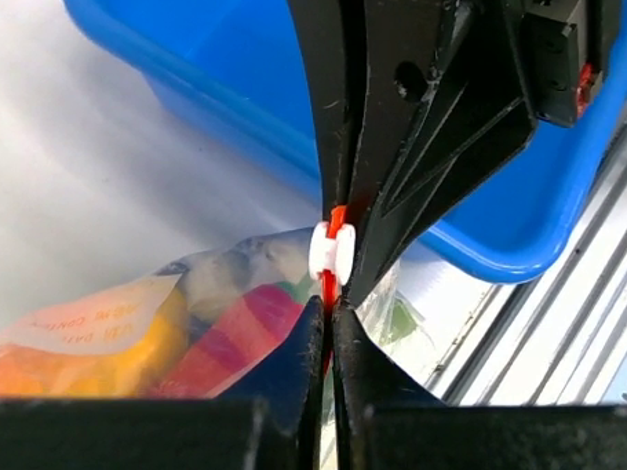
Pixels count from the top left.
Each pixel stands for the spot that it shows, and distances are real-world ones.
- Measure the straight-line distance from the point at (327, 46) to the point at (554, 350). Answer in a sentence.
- Between the point at (327, 46) and the point at (554, 350), the distance is 13.7 in.
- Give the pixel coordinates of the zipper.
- (327, 284)
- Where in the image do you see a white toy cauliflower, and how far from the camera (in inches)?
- I don't see a white toy cauliflower.
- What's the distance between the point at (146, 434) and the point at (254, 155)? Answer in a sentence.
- Measured in 3D, the distance from the point at (146, 434) to the point at (254, 155) is 13.1 in.
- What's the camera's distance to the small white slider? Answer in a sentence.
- In this image, the depth of the small white slider is roughly 5.6 in.
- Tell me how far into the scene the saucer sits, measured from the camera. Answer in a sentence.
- I don't see any saucer in this image.
